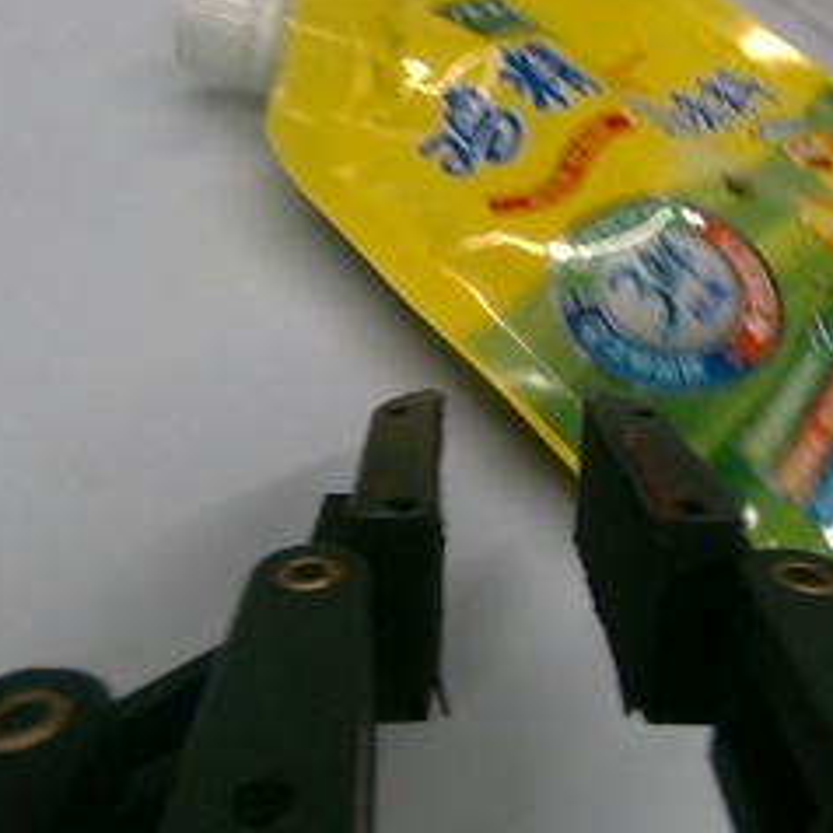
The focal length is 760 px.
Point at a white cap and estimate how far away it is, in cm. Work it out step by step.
Location: (229, 33)
Edge pixels: (180, 28), (277, 44)
Size in the image = sqrt((277 - 180)^2 + (44 - 28)^2) = 98 px
Real size ≈ 2.2 cm
Depth = focal length * real size / size in the image = 760 * 2.2 / 98 = 17.1 cm
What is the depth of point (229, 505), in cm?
12.7
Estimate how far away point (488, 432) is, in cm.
14.3
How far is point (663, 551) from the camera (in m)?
0.074
